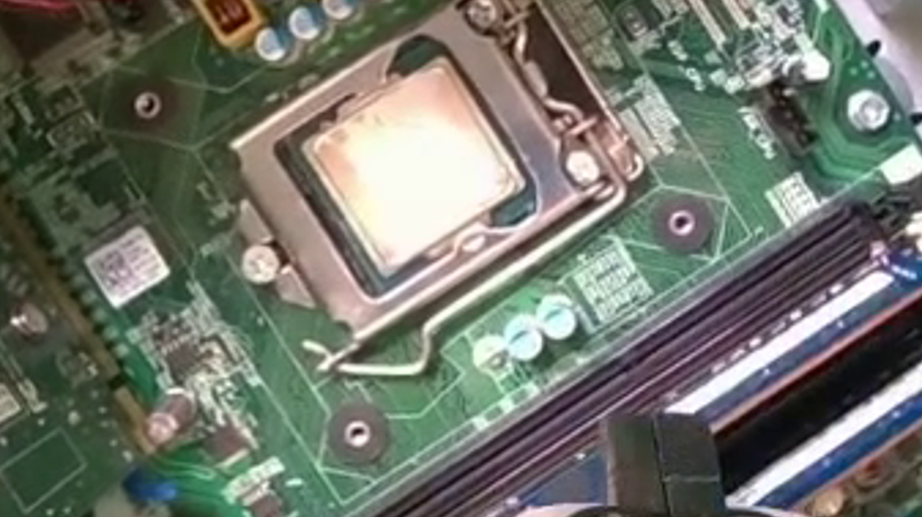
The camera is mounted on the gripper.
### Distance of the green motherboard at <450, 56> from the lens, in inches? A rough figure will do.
8

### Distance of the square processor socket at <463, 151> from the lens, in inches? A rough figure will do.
8

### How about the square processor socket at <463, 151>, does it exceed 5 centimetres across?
Yes

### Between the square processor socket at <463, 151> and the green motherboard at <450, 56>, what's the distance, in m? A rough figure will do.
0.02

